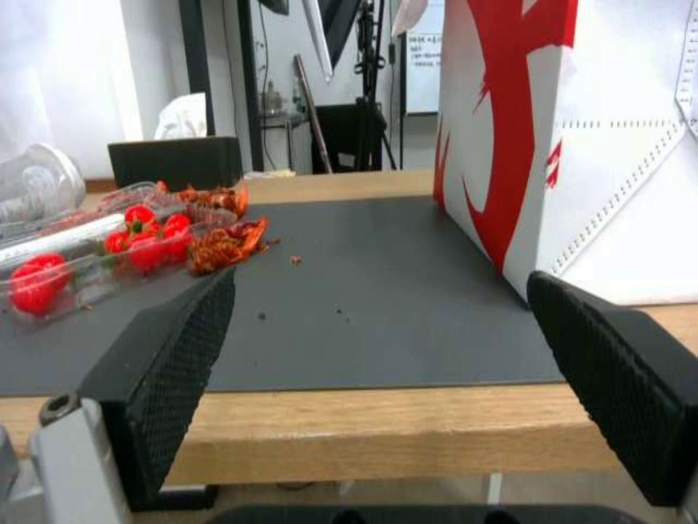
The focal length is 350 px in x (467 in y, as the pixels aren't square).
**Question:** For this photo, is the point at (x=278, y=84) or the point at (x=491, y=48) closer to the camera?
**Answer:** The point at (x=491, y=48)

**Question:** Estimate how far from the lens the point at (x=630, y=138) is.
**Answer:** 0.228 metres

**Question:** Determine whether the point at (x=471, y=52) or the point at (x=294, y=256) is closer to the camera.
**Answer:** The point at (x=471, y=52)

**Question:** Depth estimate for the point at (x=149, y=375), please.
**Answer:** 0.078 metres

**Question:** camera to the point at (x=222, y=255) distance pls
**Answer:** 0.370 metres

**Question:** I'd like to know the distance between the point at (x=491, y=48) and the point at (x=149, y=375).
**Answer:** 0.306 metres

**Question:** Calculate the distance from the point at (x=222, y=255) to the point at (x=294, y=256).
**Answer:** 0.075 metres

**Question:** How far would I have to move to get from the point at (x=630, y=138) to the point at (x=471, y=52) in a straight line?
**Answer:** 0.149 metres

